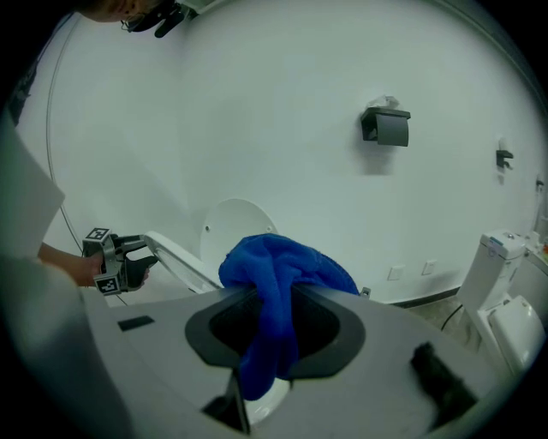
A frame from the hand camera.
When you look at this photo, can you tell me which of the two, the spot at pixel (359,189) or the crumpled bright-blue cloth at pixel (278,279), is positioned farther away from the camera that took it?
The spot at pixel (359,189)
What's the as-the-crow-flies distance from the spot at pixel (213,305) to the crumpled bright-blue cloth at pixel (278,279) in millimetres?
51 mm
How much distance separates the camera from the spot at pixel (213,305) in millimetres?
60 mm
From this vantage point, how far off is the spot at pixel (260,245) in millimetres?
105 mm
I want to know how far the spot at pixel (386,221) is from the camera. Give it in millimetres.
476 mm
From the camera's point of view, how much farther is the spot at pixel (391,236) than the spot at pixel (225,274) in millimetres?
383 mm
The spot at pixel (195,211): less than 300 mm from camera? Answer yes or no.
No
